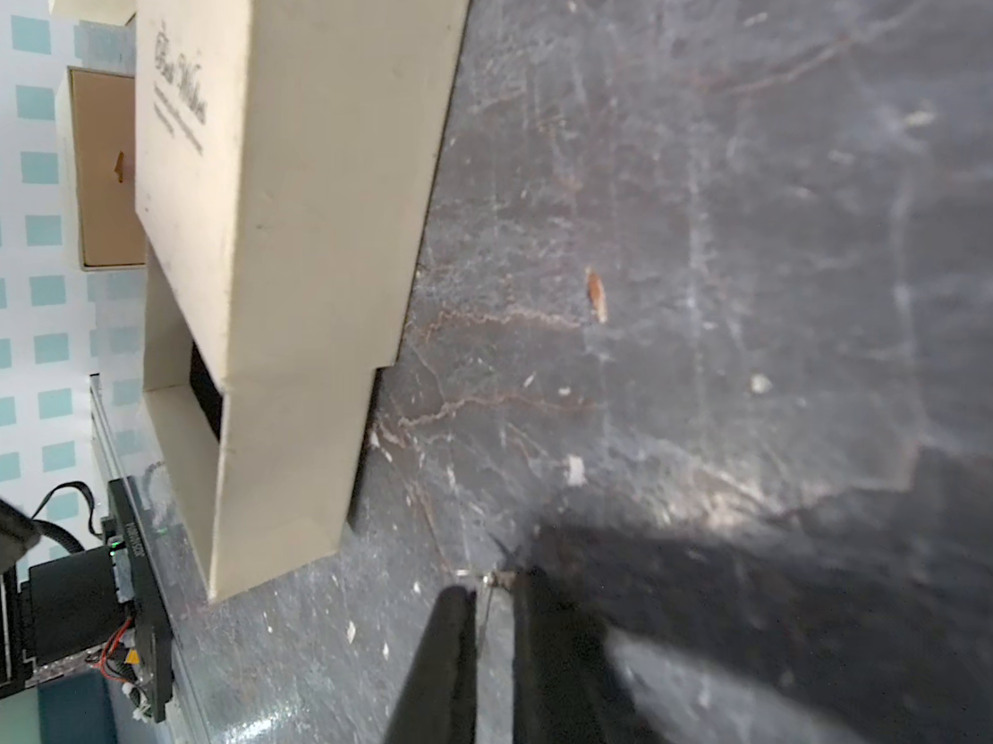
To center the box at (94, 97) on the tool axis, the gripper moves 195 mm left and 36 mm up.
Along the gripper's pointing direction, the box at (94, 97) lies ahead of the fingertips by 237 mm.
